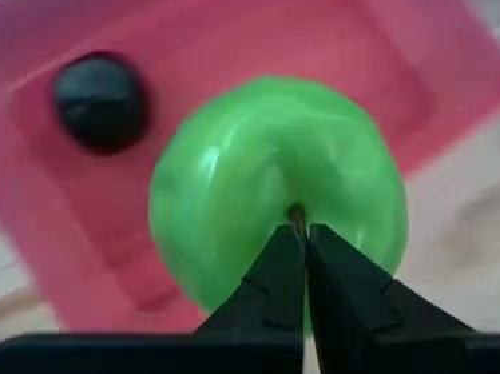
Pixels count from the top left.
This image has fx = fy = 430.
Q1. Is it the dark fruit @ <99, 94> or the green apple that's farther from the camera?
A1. the dark fruit

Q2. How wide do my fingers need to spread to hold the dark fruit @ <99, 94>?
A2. 0.044 m

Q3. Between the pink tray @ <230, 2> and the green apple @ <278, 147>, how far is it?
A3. 0.198 m

